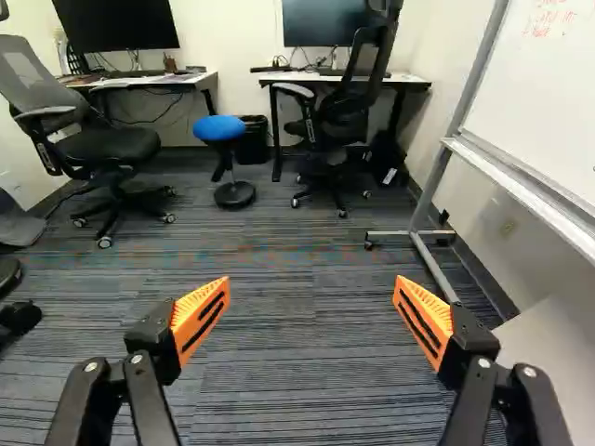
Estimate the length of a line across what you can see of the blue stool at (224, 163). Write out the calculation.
Actual size ≈ 61.2 cm
Endpoints: (217, 116), (232, 208)
Apparent size = √((232 - 217)² + (208 - 116)²) = 93 px
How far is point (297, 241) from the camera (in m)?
1.43
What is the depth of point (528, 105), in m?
0.64
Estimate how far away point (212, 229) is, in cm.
150.6
